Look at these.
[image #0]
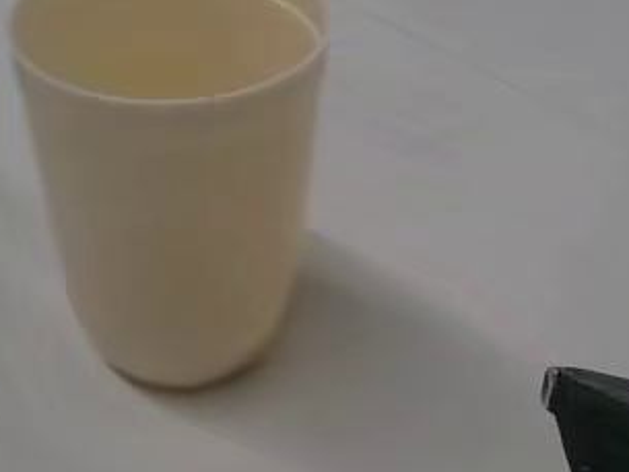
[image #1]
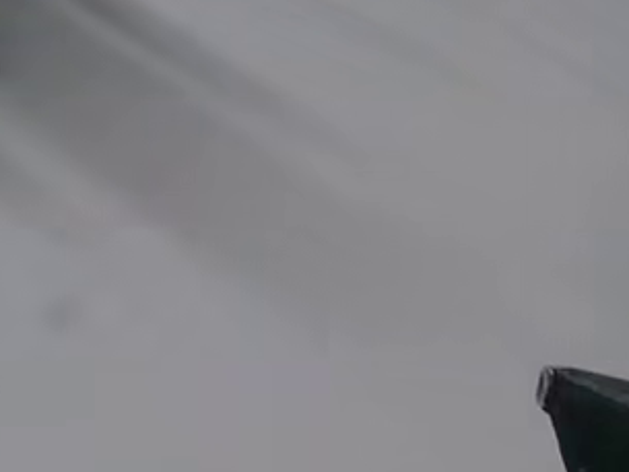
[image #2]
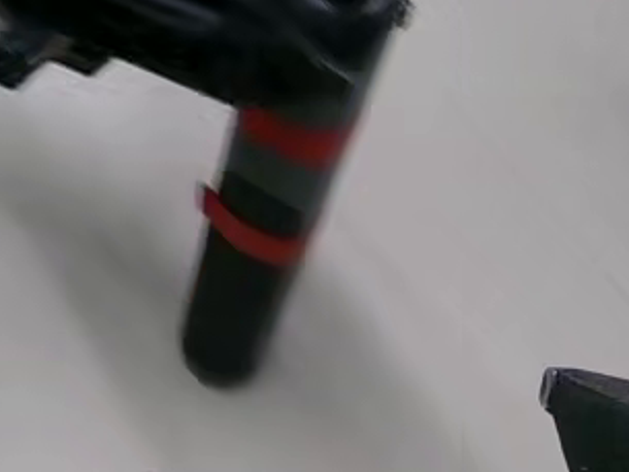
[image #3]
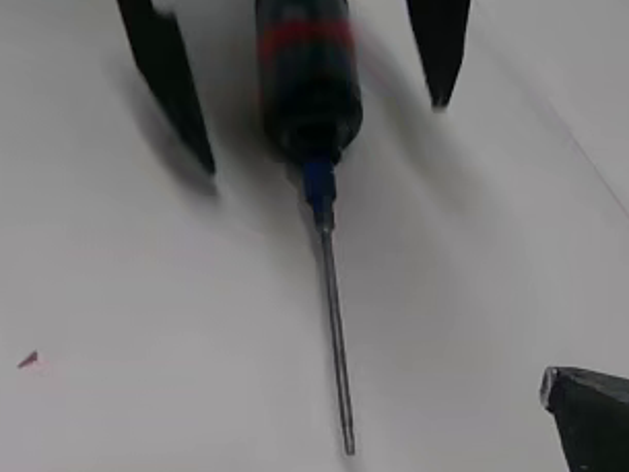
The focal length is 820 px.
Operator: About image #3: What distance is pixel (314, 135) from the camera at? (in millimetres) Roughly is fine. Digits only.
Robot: 286
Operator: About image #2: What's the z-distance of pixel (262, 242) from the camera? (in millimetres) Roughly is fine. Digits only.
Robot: 242
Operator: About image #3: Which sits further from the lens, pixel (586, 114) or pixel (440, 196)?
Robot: pixel (586, 114)
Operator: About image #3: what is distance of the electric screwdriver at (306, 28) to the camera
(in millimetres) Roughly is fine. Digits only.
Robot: 291
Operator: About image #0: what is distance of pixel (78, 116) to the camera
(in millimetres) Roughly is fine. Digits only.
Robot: 145
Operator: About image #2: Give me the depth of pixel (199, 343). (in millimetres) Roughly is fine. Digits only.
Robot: 279
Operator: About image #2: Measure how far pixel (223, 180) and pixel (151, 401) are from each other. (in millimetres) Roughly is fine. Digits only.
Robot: 94
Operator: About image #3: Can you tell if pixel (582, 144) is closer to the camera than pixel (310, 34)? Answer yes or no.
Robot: no
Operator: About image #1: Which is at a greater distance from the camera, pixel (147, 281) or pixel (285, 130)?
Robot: pixel (285, 130)
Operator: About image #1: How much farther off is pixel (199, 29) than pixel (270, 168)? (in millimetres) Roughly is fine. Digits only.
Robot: 48
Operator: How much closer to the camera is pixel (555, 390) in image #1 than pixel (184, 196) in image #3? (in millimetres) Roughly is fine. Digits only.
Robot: 177
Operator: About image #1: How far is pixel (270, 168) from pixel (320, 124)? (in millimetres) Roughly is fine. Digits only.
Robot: 31
